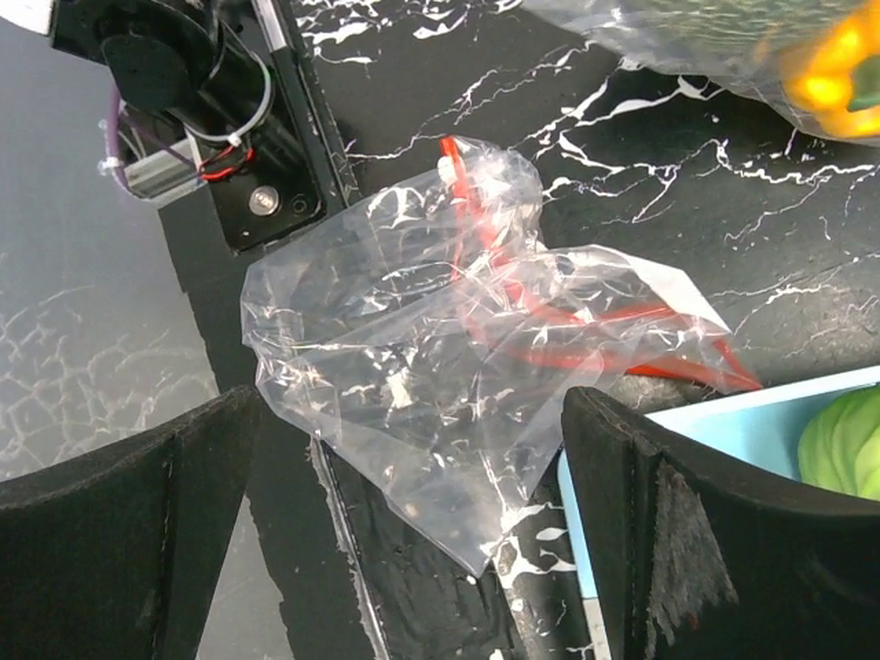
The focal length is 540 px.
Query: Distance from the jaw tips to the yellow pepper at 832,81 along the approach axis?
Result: roughly 15.4 centimetres
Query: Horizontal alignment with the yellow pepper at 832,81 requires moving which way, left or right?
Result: right
